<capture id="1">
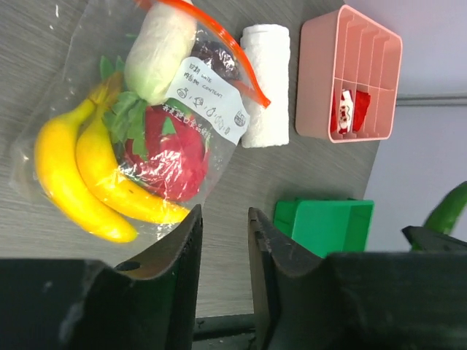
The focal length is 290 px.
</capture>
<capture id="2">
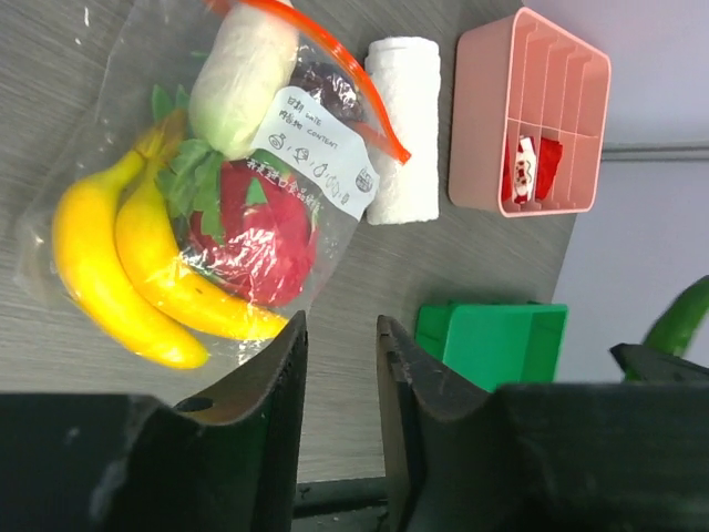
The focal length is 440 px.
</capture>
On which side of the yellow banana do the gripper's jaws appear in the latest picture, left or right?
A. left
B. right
B
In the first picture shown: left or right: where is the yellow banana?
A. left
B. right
A
